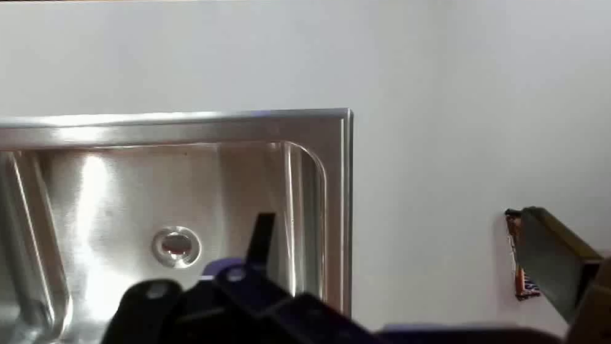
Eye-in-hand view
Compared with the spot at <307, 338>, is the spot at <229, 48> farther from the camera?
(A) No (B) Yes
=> B
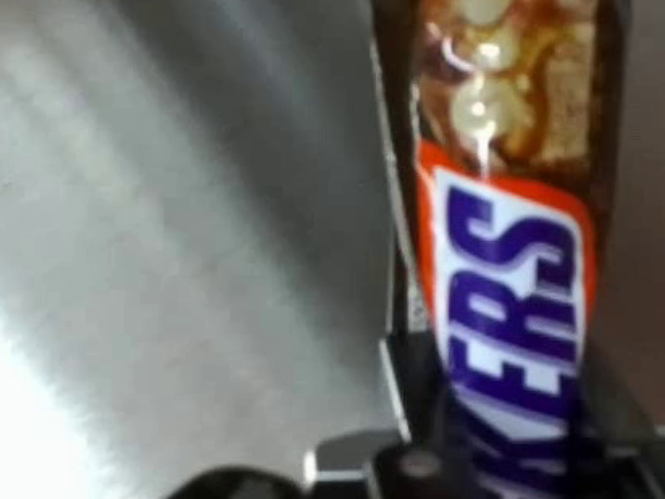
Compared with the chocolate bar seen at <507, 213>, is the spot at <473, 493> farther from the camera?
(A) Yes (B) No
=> B
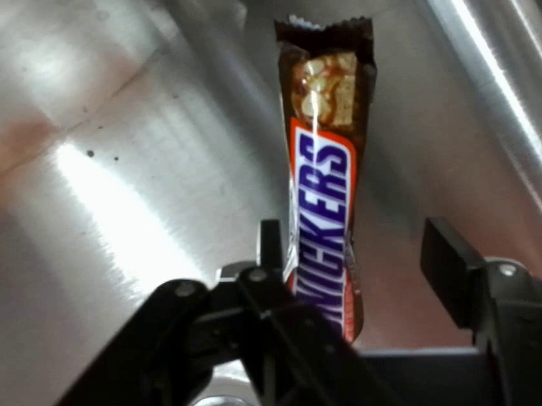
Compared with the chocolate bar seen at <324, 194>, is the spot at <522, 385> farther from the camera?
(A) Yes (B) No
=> B
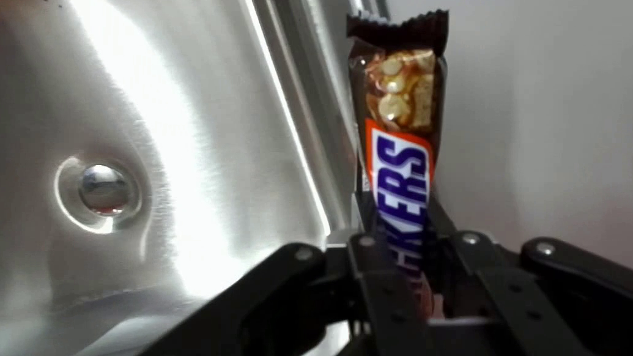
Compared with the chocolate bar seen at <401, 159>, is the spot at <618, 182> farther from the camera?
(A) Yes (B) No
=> A
